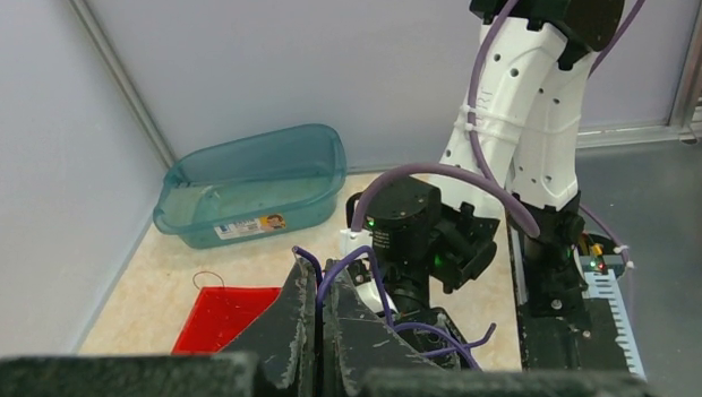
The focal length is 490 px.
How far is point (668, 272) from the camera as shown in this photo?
688 millimetres

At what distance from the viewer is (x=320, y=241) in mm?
869

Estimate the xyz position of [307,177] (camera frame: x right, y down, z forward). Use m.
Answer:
(-0.092, -0.044, 1.015)

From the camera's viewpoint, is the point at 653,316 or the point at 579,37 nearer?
the point at 579,37

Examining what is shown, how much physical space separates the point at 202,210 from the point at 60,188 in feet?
0.890

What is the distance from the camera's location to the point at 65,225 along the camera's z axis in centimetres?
83.2

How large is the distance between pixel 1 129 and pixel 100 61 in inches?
10.72

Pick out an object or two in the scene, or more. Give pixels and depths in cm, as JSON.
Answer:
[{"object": "label", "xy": [244, 226], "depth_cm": 86.3}, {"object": "tub", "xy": [308, 154], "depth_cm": 101.6}]

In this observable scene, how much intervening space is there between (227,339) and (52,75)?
0.926 meters

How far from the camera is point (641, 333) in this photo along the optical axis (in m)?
0.632

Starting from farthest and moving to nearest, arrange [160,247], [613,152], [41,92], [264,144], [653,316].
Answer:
[264,144]
[160,247]
[613,152]
[41,92]
[653,316]

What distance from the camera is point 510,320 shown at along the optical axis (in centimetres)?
68.3

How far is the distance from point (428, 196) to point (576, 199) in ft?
1.040

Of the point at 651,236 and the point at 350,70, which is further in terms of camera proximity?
the point at 350,70

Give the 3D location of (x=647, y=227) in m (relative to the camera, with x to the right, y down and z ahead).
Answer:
(0.437, 0.044, 0.748)

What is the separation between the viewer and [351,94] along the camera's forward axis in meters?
0.952

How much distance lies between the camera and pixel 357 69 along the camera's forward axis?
0.916m

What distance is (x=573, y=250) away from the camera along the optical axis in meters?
0.705
